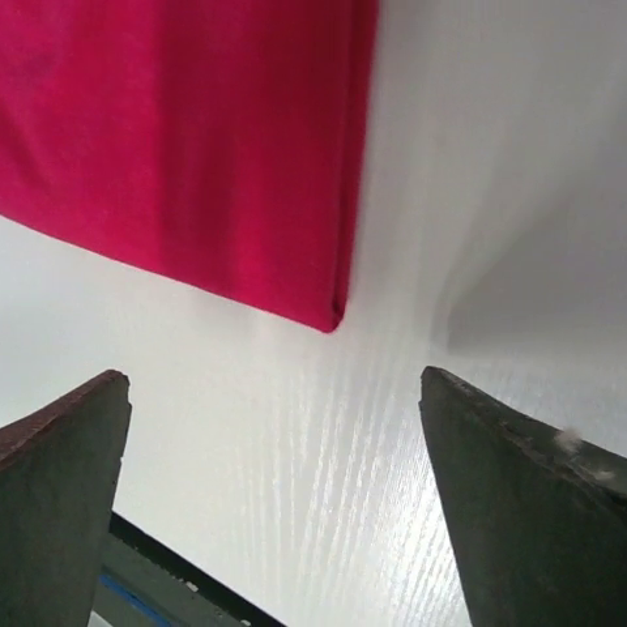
Would you say the red cloth @ 143,123 is left or right of the gripper?
=> Left, no doubt.
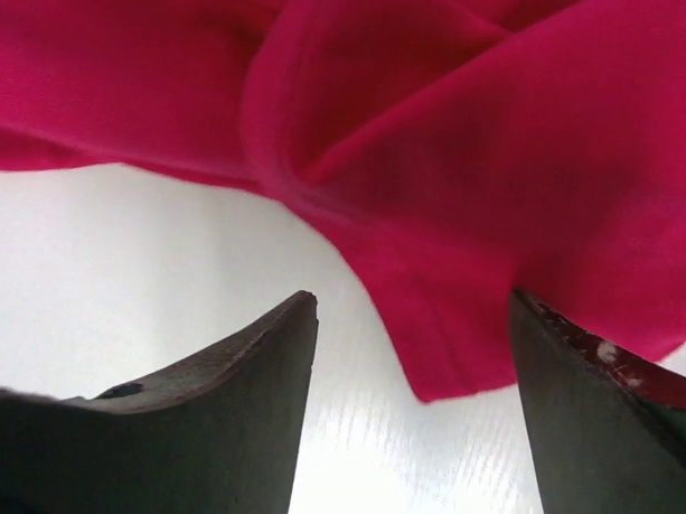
Would you say the red cloth @ 592,139 is left or right of the gripper?
=> Right, no doubt.
